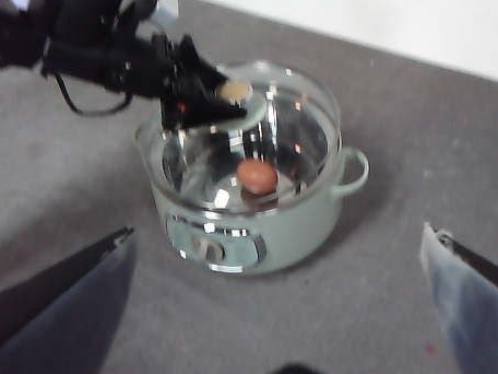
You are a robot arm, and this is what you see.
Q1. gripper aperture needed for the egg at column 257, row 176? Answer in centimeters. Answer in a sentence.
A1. The egg at column 257, row 176 is approximately 5.2 cm in width.

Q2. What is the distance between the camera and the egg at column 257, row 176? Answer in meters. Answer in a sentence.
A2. The egg at column 257, row 176 lies at roughly 0.617 m from the camera.

